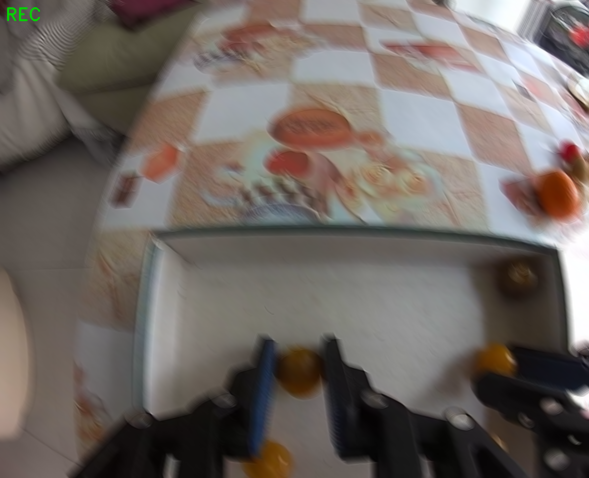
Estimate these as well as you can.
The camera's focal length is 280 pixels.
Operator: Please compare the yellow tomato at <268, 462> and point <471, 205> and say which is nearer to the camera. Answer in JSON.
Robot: {"result": "yellow tomato at <268, 462>"}
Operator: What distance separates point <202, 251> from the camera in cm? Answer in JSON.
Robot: {"result_cm": 13.2}
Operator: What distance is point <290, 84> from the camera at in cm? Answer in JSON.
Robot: {"result_cm": 19.3}
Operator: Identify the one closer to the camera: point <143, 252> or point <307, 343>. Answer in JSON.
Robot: {"result": "point <307, 343>"}
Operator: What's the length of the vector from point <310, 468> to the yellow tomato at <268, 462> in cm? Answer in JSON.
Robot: {"result_cm": 2.8}
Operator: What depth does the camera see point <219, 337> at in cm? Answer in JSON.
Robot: {"result_cm": 12.8}
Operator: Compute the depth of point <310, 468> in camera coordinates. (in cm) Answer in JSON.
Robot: {"result_cm": 10.0}
